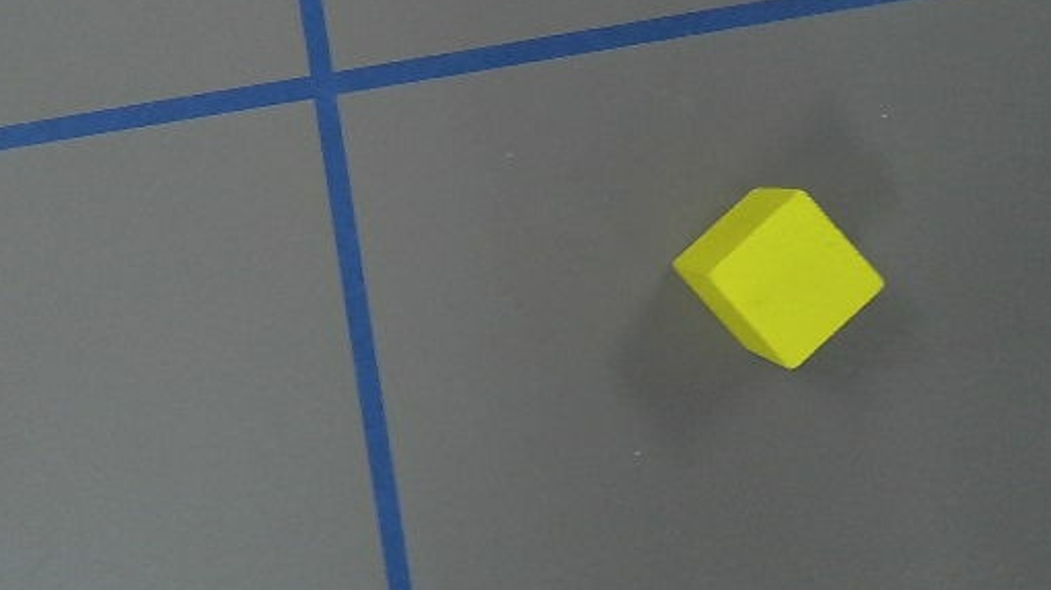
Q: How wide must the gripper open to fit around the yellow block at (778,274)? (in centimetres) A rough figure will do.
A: Approx. 6 centimetres.
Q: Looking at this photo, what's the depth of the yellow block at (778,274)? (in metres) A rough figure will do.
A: Approx. 0.37 metres.
